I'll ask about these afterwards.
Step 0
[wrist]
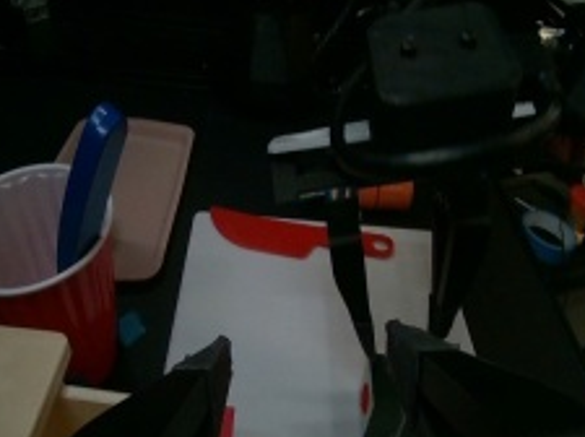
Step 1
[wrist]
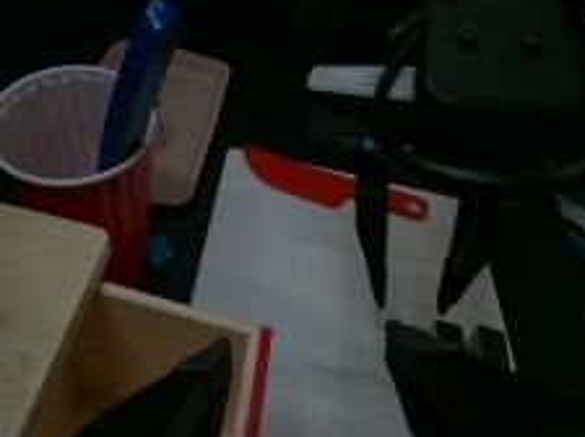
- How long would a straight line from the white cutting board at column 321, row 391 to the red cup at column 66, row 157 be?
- 224 mm
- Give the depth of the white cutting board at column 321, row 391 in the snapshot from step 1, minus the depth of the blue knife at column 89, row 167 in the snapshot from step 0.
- 86 mm
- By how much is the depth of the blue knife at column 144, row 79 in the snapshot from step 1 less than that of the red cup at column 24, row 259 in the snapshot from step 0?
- 91 mm
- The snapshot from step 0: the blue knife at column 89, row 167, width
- 22 mm
